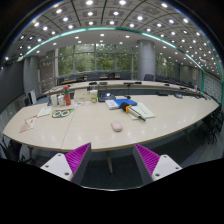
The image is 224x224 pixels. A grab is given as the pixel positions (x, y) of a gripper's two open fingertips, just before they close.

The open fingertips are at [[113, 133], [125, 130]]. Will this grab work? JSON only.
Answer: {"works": false, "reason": "slips"}

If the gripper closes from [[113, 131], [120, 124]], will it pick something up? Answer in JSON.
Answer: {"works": true}

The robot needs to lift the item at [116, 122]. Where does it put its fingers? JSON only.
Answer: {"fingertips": [[110, 128], [123, 127]]}

